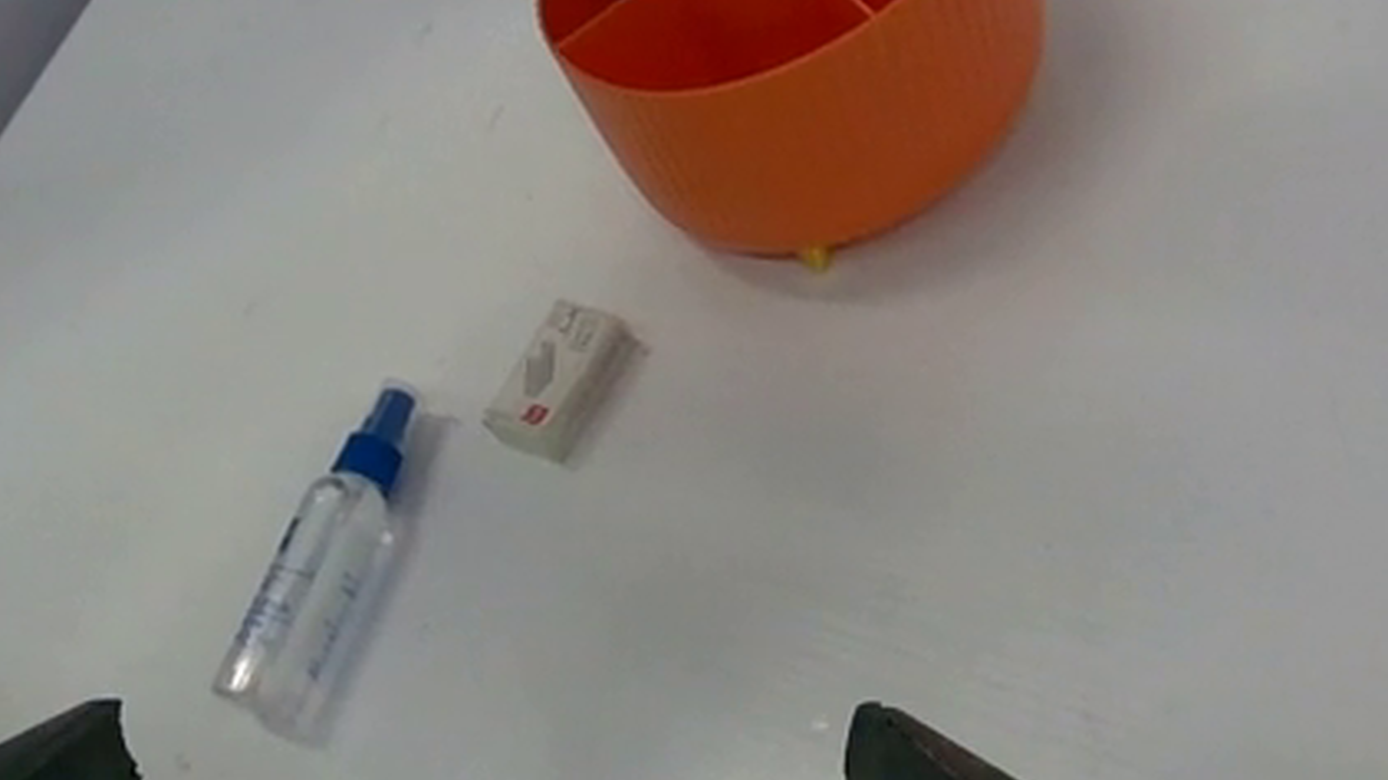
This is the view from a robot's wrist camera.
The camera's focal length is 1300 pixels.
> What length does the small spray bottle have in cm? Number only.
12.9
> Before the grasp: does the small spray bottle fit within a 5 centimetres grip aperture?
Yes
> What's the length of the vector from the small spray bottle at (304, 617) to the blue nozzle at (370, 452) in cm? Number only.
6.4
